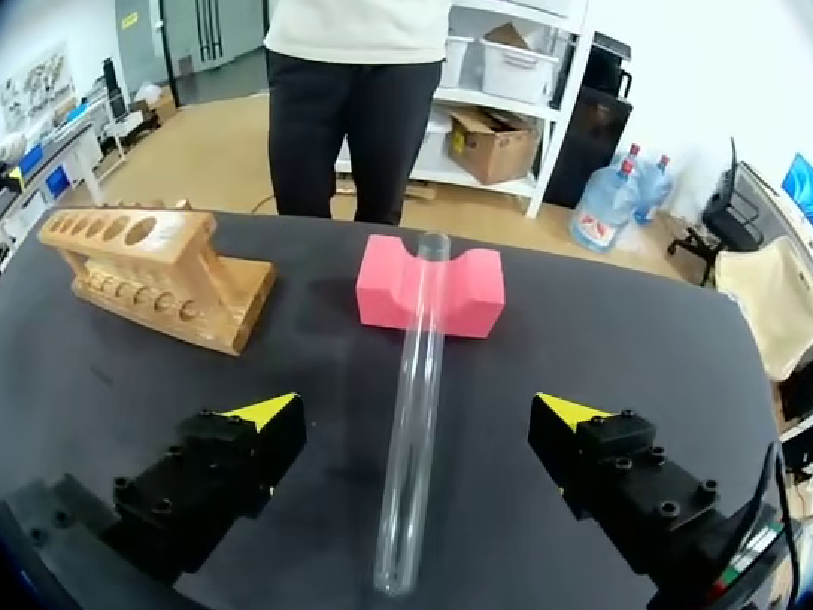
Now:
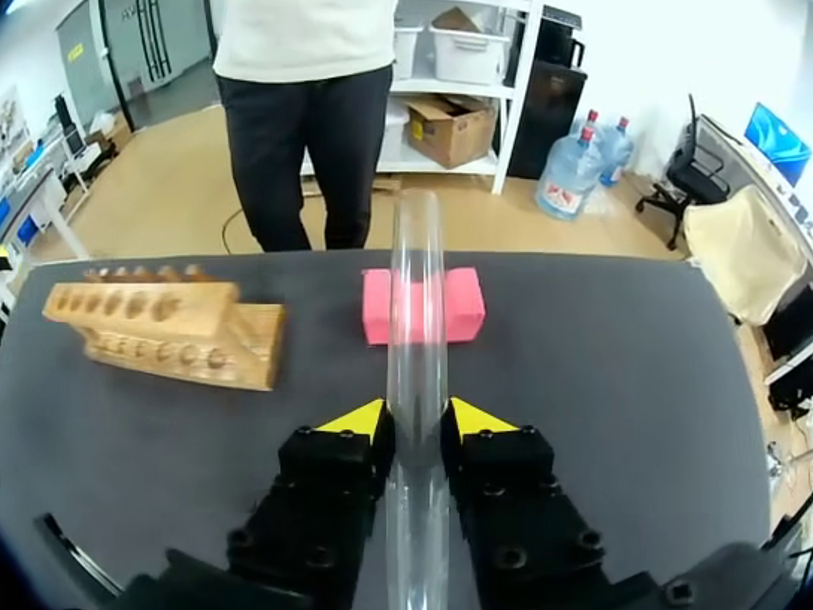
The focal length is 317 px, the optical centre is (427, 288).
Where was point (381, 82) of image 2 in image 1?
[429, 77]
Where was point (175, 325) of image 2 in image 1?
[143, 249]
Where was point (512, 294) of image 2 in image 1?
[537, 294]
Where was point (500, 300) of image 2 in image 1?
[521, 300]
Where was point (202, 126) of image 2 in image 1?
[246, 111]
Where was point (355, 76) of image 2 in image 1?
[404, 67]
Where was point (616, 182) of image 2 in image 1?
[651, 222]
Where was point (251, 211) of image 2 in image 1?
[277, 191]
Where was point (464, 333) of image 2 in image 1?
[477, 326]
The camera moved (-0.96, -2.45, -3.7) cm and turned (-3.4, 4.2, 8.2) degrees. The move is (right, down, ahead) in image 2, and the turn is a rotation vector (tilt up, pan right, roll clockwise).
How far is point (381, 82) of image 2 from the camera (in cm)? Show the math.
Match in image 1: (429, 77)
Lens distortion: too large to triangulate
Depth: about 52.2 cm
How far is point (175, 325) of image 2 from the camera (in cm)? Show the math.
Match in image 1: (143, 249)
Lens distortion: too large to triangulate
Depth: about 12.9 cm
